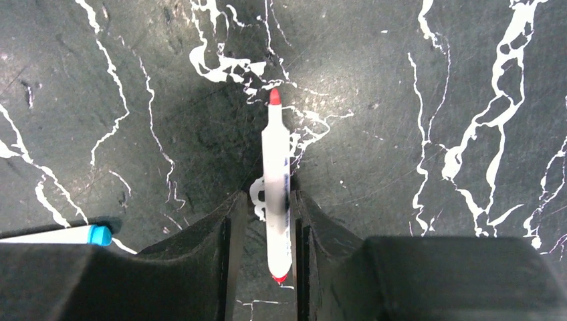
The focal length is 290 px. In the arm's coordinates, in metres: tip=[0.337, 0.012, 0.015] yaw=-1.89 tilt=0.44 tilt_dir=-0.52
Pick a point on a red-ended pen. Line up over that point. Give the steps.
Red-ended pen: at (274, 133)
Where the gripper would land: (267, 196)
Error right in the picture ~ 0.004 m
Error up in the picture ~ 0.036 m
Picture right, in the arm's axes = (cos(yaw), sin(yaw)) = (cos(-1.89), sin(-1.89)) = (-0.314, -0.949)
Picture up, in the arm's axes = (-sin(yaw), cos(yaw)) = (0.949, -0.314)
Move = error right * picture right + error up * picture up = 0.004 * (-0.314, -0.949) + 0.036 * (0.949, -0.314) = (0.033, -0.015) m
Goal = tip + move = (0.337, 0.012) + (0.033, -0.015) = (0.370, -0.003) m
Distance to move = sqrt(0.033**2 + (-0.015)**2) = 0.036 m
Lined up before the move (within 0.02 m)? 0.036 >= 0.02, so no
